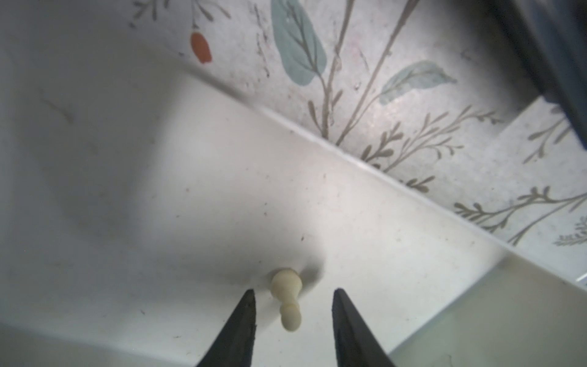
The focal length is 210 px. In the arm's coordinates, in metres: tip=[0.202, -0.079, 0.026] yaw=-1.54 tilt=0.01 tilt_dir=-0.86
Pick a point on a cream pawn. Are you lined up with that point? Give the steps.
Cream pawn: at (285, 300)
Where the gripper would land: (291, 303)
Offset right in the image ~ -0.003 m
Offset up in the image ~ 0.003 m
Image right, in the arm's axes = (cos(yaw), sin(yaw)) = (cos(-1.54), sin(-1.54)) = (0.031, -1.000)
Image up, in the arm's axes = (-sin(yaw), cos(yaw)) = (1.000, 0.031)
Move = offset right * image right + offset up * image up = -0.003 * (0.031, -1.000) + 0.003 * (1.000, 0.031) = (0.003, 0.003) m
Target = tip + move = (0.202, -0.079) + (0.003, 0.003) = (0.205, -0.076) m
Distance to move = sqrt(0.003**2 + 0.003**2) = 0.004 m
Lined up (within 0.02 m)? 0.004 < 0.02, so yes
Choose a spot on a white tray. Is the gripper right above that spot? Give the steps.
White tray: at (159, 190)
Where the gripper would land: (291, 303)
Offset right in the image ~ -0.054 m
Offset up in the image ~ 0.048 m
Image right, in the arm's axes = (cos(yaw), sin(yaw)) = (cos(-1.54), sin(-1.54)) = (0.031, -1.000)
Image up, in the arm's axes = (-sin(yaw), cos(yaw)) = (1.000, 0.031)
Move = offset right * image right + offset up * image up = -0.054 * (0.031, -1.000) + 0.048 * (1.000, 0.031) = (0.046, 0.055) m
Target = tip + move = (0.202, -0.079) + (0.046, 0.055) = (0.248, -0.024) m
Distance to move = sqrt(0.046**2 + 0.055**2) = 0.072 m
Lined up (within 0.02 m)? 0.072 >= 0.02, so no
